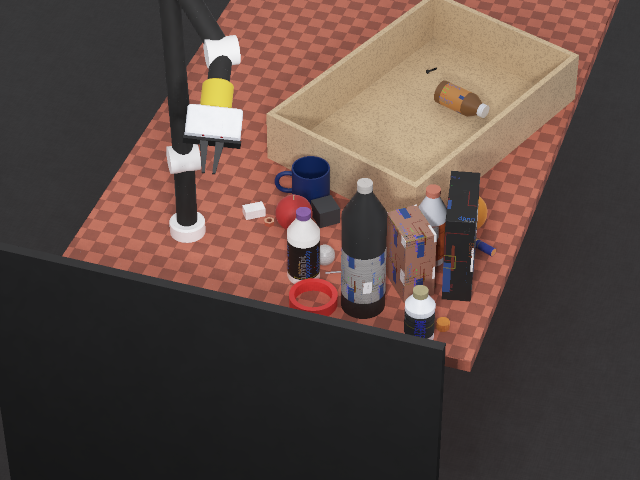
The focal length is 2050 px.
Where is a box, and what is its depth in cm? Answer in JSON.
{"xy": [410, 251], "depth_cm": 400.7}
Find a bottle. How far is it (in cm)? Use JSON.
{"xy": [460, 100], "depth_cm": 452.8}
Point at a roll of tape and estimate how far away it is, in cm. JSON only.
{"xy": [314, 286], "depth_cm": 411.3}
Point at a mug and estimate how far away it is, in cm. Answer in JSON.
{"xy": [307, 178], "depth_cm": 436.0}
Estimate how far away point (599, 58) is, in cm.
603.6
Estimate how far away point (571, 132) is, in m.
5.763
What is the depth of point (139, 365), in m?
3.869
